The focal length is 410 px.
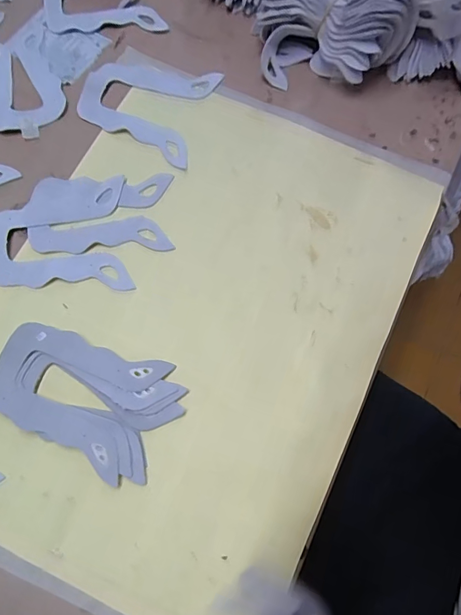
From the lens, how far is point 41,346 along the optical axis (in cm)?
31.0

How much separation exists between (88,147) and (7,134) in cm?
7.8

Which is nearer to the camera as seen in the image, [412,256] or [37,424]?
[37,424]

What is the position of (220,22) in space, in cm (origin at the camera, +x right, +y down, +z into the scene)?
(-1.3, -29.1, 47.4)

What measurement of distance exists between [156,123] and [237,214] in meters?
0.12

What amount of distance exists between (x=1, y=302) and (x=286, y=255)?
0.815 feet

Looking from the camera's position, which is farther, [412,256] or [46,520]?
[412,256]

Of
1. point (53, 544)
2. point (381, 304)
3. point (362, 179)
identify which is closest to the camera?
point (53, 544)

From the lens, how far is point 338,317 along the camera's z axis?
1.160 ft

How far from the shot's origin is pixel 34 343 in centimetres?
30.9

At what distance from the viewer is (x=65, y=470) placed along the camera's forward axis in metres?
0.28

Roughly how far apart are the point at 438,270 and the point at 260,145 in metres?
0.62

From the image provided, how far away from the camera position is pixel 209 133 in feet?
1.37

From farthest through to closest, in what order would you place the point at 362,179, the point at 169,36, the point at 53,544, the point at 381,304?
the point at 169,36 > the point at 362,179 > the point at 381,304 > the point at 53,544

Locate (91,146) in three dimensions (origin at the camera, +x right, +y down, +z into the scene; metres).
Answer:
(-0.132, -0.147, 0.397)

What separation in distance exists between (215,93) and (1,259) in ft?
0.86

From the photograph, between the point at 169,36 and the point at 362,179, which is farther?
the point at 169,36

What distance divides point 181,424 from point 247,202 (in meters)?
0.21

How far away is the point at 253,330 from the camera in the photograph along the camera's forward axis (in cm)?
34.5

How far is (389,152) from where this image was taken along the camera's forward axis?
1.405 feet

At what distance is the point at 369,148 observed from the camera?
427 millimetres

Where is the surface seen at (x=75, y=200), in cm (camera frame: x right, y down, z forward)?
(-14.0, -9.4, 37.3)

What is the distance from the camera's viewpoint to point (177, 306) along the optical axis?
34.4 centimetres
